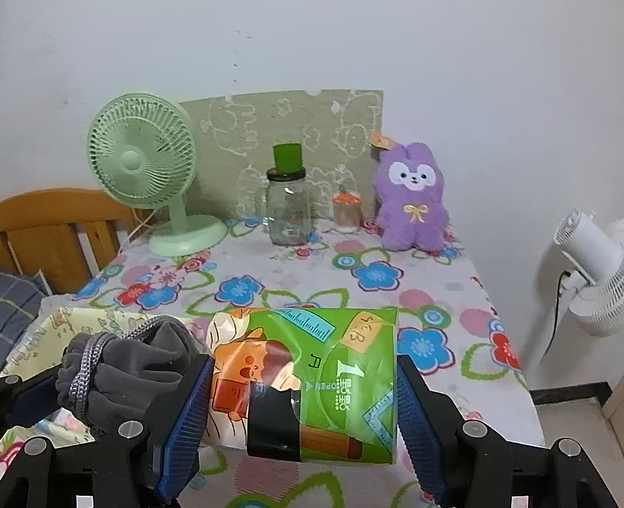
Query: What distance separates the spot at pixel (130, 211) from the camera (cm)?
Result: 76.9 cm.
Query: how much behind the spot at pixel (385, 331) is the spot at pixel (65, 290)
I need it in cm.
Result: 82.7 cm.
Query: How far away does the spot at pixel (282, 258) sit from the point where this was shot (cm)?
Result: 61.1 cm.
